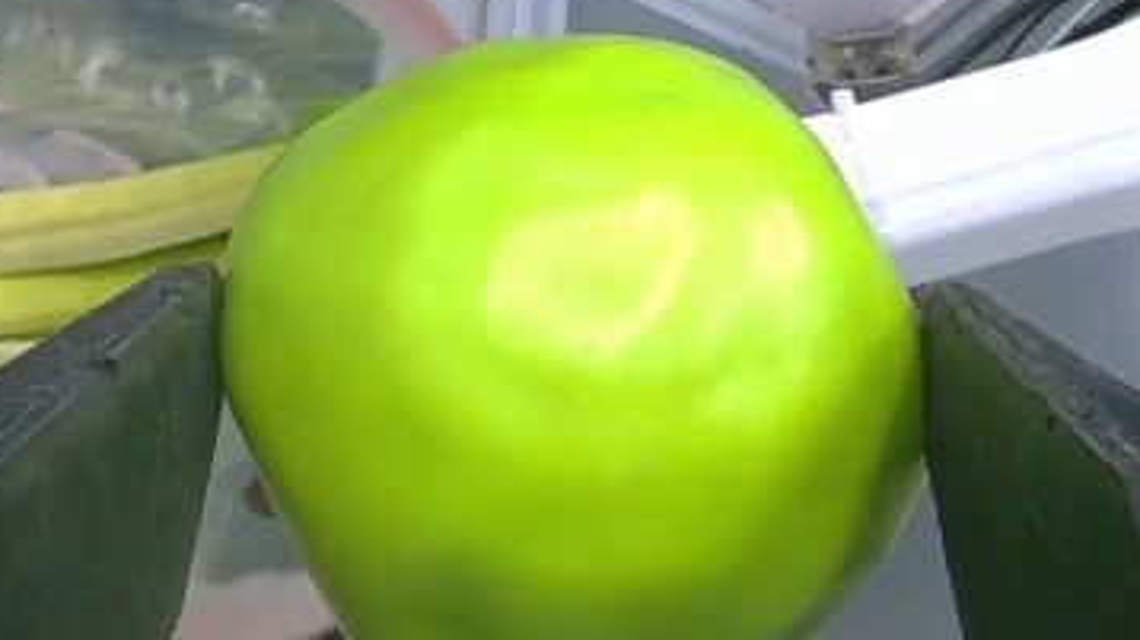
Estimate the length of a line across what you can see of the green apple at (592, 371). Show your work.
Real size ≈ 6.4 cm
Endpoints: (297, 531), (866, 225)
Size in pixels = sqrt((866 - 297)^2 + (531 - 225)^2) = 646 px
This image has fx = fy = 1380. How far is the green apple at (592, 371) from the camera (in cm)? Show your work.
Distance from the camera = focal length * real size / size in pixels = 1380 * 6.4 / 646 = 13.7 cm
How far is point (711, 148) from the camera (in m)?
0.14
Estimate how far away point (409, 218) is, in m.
0.13
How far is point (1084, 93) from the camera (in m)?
0.40
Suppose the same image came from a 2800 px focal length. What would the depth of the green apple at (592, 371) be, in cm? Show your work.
Distance from the camera = focal length * real size / size in pixels = 2800 * 6.4 / 646 = 27.7 cm
